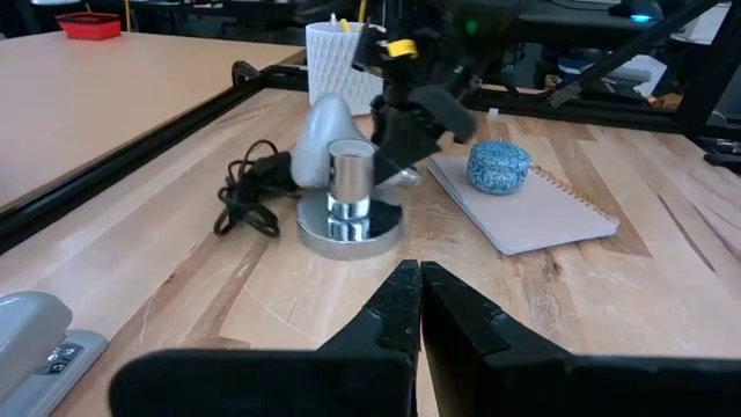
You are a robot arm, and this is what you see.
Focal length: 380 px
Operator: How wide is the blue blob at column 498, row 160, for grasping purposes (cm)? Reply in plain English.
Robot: My estimate is 5.9 cm.
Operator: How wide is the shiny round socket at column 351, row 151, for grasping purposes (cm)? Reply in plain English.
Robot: My estimate is 3.6 cm.
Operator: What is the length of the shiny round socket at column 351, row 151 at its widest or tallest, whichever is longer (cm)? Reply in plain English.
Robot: Looks like 6.9 cm.
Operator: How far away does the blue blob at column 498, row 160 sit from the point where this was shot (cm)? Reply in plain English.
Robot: It's about 37.3 cm away.
